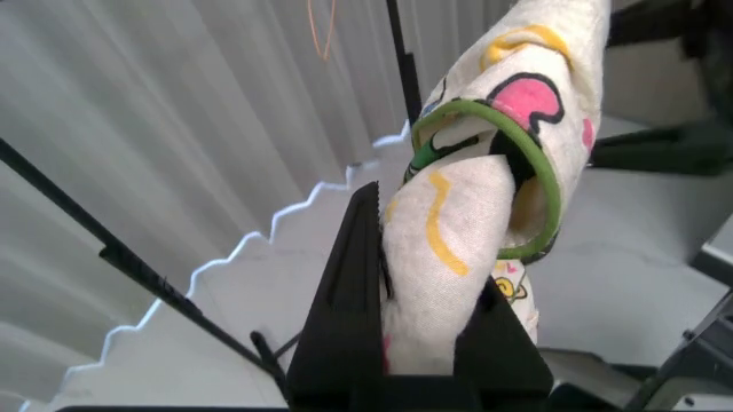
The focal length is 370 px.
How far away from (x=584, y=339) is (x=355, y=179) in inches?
41.91

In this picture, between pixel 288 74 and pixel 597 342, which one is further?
pixel 288 74

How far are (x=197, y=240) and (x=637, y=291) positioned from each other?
1499 millimetres

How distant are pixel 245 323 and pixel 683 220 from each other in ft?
5.035

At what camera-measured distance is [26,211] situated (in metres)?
1.049

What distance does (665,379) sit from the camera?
0.369 meters

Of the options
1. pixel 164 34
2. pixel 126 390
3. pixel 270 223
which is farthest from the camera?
pixel 270 223

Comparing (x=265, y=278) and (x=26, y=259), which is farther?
(x=265, y=278)

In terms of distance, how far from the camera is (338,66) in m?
1.400

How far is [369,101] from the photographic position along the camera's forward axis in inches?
62.38

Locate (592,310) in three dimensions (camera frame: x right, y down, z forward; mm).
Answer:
(681, 304, 1100)

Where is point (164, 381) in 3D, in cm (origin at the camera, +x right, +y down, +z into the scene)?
(-68.5, 59.4, 126.3)

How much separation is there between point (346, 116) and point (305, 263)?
2.055 ft

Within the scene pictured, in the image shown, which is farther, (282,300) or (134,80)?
(282,300)

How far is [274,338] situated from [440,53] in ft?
4.647

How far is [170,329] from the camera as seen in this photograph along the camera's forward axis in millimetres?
1400

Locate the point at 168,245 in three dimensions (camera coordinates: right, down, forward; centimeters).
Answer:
(-72.2, 13.6, 136.8)

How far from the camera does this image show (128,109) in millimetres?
1065

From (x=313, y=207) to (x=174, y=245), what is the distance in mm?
569

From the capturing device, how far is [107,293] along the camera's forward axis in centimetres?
132.1

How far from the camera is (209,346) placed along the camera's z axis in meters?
1.317

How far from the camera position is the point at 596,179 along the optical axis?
139.9 cm

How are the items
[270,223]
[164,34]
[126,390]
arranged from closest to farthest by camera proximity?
[164,34] → [126,390] → [270,223]
